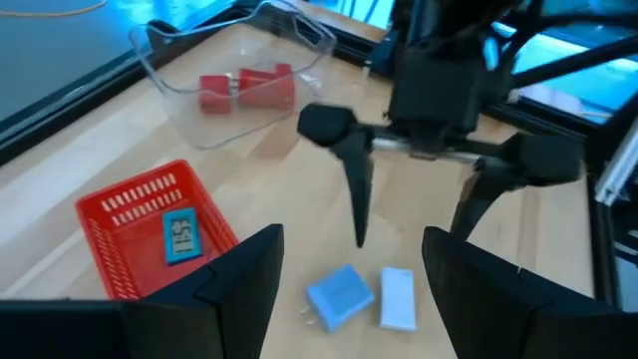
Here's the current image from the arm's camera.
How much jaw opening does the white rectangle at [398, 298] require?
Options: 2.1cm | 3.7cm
3.7cm
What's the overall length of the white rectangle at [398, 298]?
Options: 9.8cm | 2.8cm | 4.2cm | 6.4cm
6.4cm
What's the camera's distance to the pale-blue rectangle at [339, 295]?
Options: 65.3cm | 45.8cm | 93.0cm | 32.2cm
32.2cm
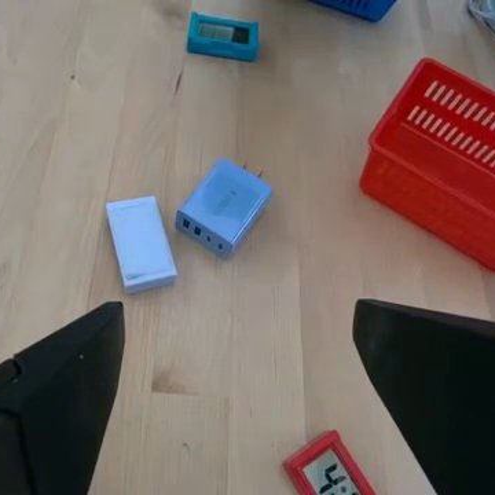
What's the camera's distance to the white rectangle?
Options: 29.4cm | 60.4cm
29.4cm
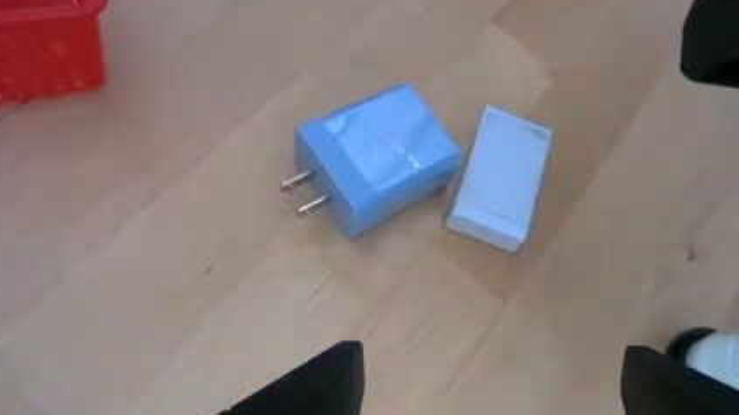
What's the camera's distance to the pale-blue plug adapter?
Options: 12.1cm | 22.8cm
22.8cm
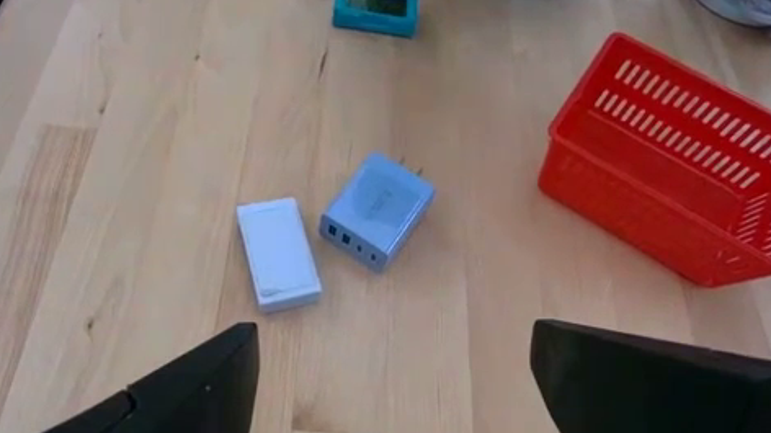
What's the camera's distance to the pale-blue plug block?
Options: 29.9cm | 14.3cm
29.9cm
